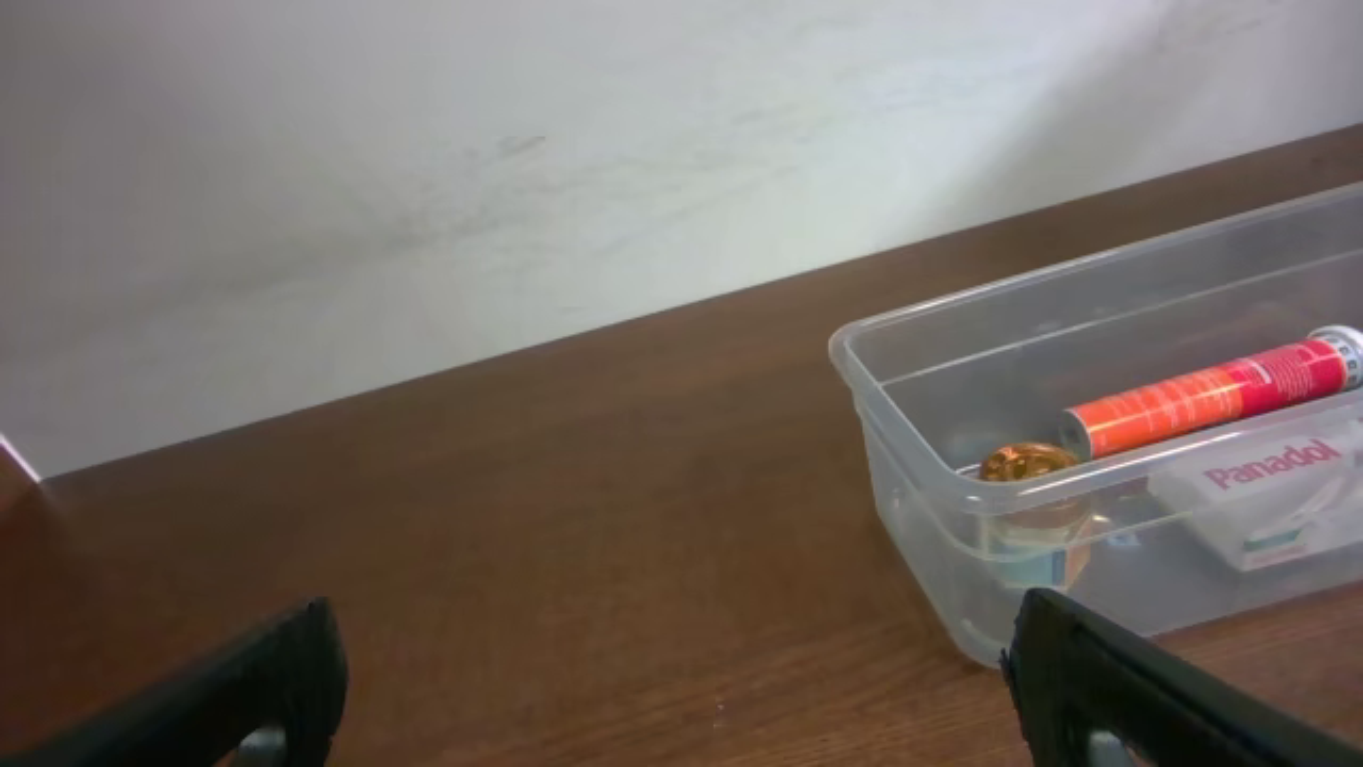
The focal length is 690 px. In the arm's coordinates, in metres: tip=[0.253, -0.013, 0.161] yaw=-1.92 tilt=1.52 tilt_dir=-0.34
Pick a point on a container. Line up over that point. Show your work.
Container: pixel (855, 350)
Spot straight below the gripper: below the image
Offset right in the image ≈ 0.062 m
Offset up in the image ≈ 0.214 m
Image right, in the arm's axes = (cos(yaw), sin(yaw)) = (cos(-1.92), sin(-1.92)) = (-0.342, -0.940)
Image up, in the arm's axes = (-sin(yaw), cos(yaw)) = (0.940, -0.342)
Move = offset right × image right + offset up × image up = 0.062 × (-0.342, -0.940) + 0.214 × (0.940, -0.342) = (0.180, -0.131) m
New position = tip + move = (0.253, -0.013) + (0.180, -0.131) = (0.433, -0.144) m
Distance to move = √(0.180² + (-0.131)²) = 0.223 m
Already lined up (within 0.02 m)? 0.223 ≥ 0.02, so no
